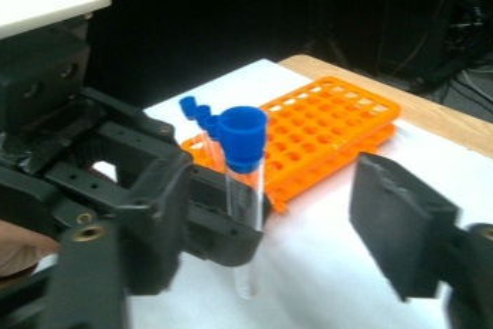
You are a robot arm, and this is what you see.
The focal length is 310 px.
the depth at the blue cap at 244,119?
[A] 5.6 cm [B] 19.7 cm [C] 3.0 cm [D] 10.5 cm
D
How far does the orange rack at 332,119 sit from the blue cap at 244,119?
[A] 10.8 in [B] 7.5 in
A
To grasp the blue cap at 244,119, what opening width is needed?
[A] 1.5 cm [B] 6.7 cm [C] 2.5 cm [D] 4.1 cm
A
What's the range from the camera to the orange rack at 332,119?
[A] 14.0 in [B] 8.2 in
A
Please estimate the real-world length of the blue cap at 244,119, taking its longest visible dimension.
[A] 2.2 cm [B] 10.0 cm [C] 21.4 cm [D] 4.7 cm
A
